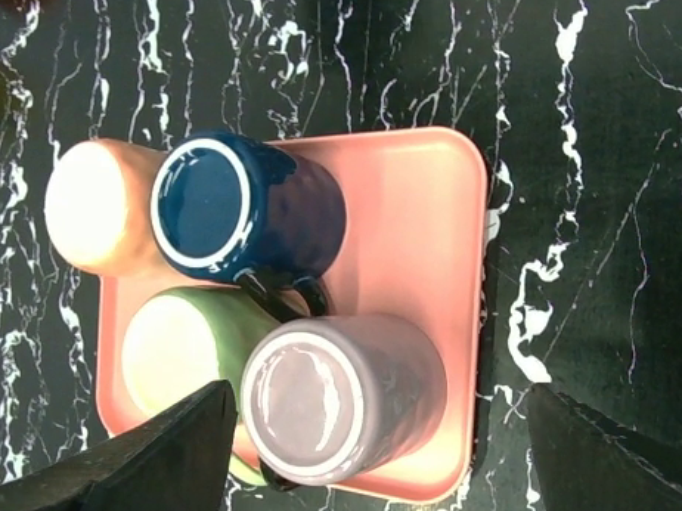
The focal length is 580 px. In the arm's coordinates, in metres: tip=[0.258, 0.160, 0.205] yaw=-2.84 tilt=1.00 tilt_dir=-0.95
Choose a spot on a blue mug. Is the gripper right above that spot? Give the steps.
Blue mug: pixel (244, 207)
Where the gripper would land: (539, 370)
Offset right in the picture ≈ -0.129 m
Offset up in the picture ≈ 0.087 m
Picture right, in the arm's axes = (cos(yaw), sin(yaw)) = (cos(-2.84), sin(-2.84)) = (-0.955, -0.297)
Picture up, in the arm's axes = (-sin(yaw), cos(yaw)) = (0.297, -0.955)
Move = offset right × picture right + offset up × picture up = -0.129 × (-0.955, -0.297) + 0.087 × (0.297, -0.955) = (0.149, -0.045) m
Goal = tip + move = (0.258, 0.160) + (0.149, -0.045) = (0.407, 0.115) m
Length of the move = √(0.149² + (-0.045)²) = 0.156 m
Lined up (within 0.02 m)? 0.156 ≥ 0.02, so no
